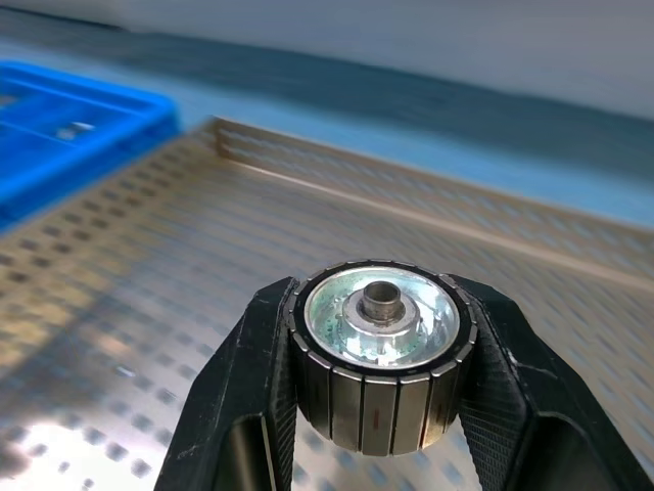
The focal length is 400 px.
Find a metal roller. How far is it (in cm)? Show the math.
Pixel: (384, 329)
Edge pixels: (374, 260), (399, 453)
Size in pixels = sqrt((399 - 374)**2 + (453 - 260)**2) = 195 px
Physical size ~ 3.9 cm
Distance from the camera = focal length * physical size / size in pixels = 400 * 3.9 / 195 = 8.0 cm
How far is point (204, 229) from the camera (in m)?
0.296
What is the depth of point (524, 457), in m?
0.060
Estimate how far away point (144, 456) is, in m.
0.177
